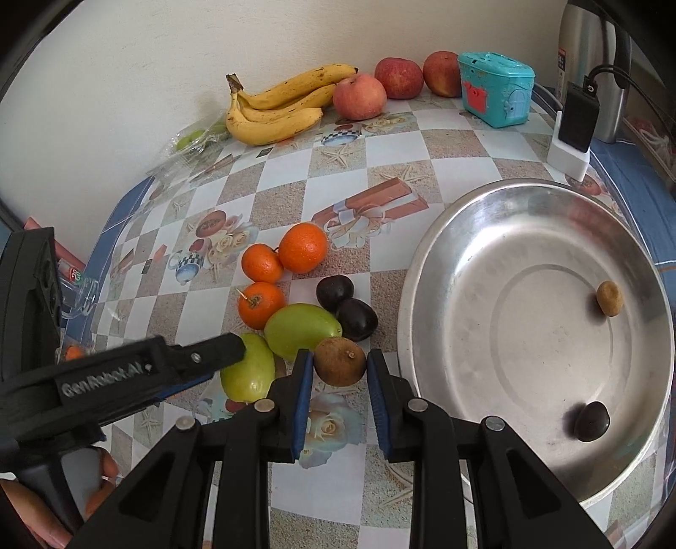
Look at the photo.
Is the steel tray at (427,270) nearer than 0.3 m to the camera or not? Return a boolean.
True
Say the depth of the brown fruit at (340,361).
0.118 m.
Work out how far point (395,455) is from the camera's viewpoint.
0.067 m.
